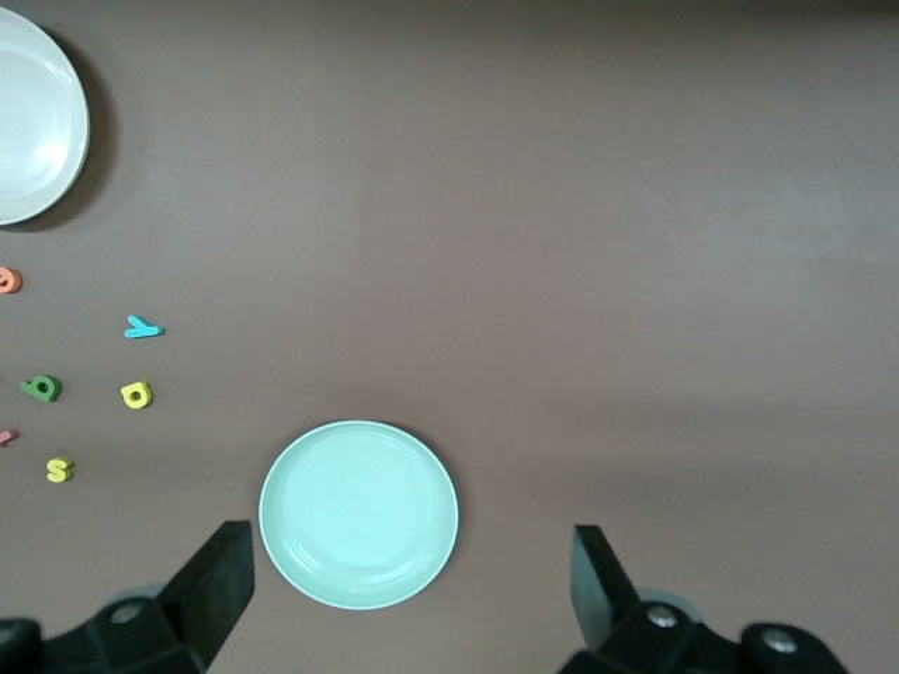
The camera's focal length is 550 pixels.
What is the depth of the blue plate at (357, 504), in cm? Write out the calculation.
Actual size ≈ 19.8 cm
Opposite edges: (259, 515), (457, 515)
Size in the image = 457 - 259 = 198 px
Depth = focal length × actual size / size in the image = 550 × 19.8 / 198 = 55.0 cm
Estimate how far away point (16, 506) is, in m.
0.568
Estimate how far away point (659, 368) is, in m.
0.544
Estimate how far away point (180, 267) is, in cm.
53.9
